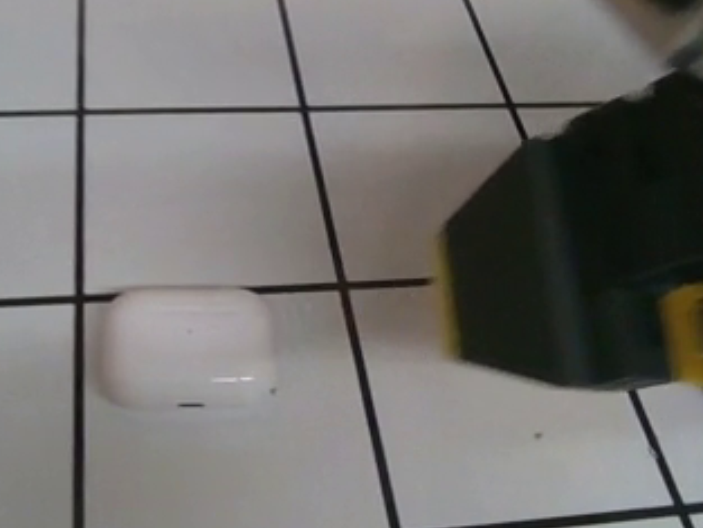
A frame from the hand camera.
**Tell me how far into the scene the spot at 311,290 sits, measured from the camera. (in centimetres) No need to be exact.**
~34 centimetres

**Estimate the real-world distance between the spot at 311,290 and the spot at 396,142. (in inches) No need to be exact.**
~4 inches

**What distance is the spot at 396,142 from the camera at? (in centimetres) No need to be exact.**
~40 centimetres

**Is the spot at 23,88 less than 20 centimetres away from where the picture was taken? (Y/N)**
N

